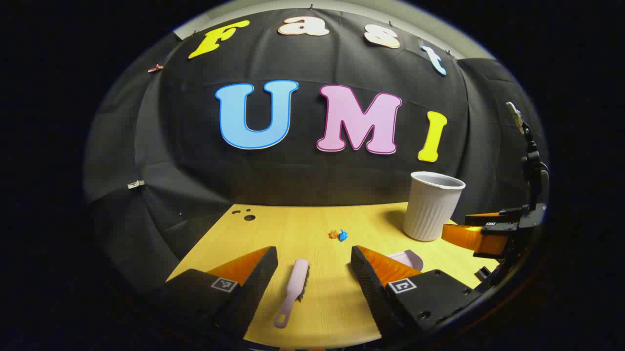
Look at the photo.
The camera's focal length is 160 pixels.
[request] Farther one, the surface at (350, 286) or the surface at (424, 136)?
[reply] the surface at (424, 136)
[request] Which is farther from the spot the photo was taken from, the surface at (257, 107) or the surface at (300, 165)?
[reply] the surface at (300, 165)
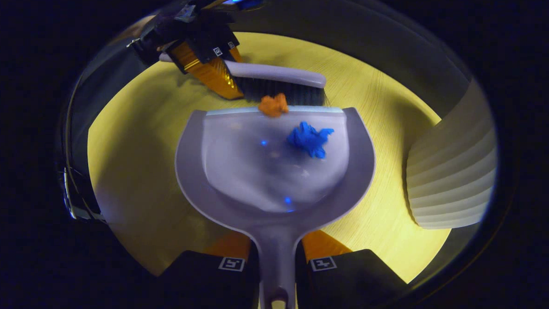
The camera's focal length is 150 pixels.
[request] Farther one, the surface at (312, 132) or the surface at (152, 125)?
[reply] the surface at (152, 125)
